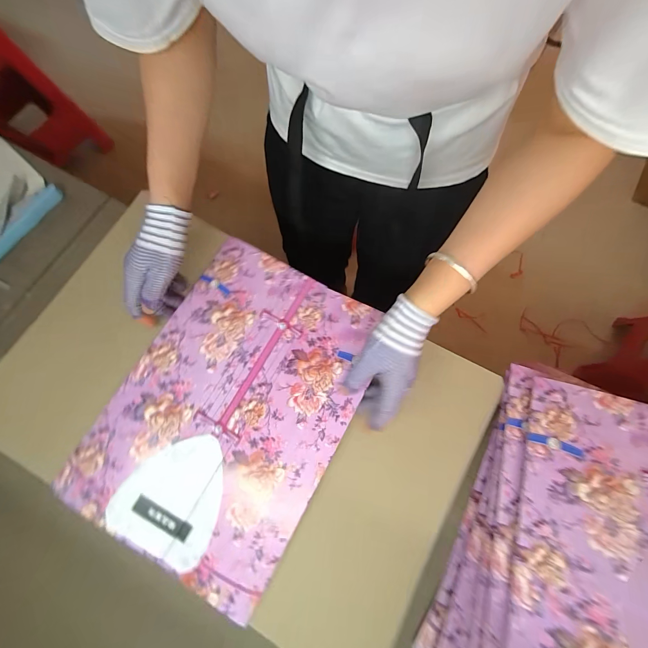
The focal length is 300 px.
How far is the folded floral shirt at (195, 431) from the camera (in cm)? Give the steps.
Edge pixels: (317, 282), (146, 554)
Physical span ≈ 41.0 cm
Apparent span = √((317 − 146)² + (554 − 282)²) = 321 px
Distance from the camera = focal length × physical span / apparent span = 300 × 41.0 / 321 = 38.3 cm
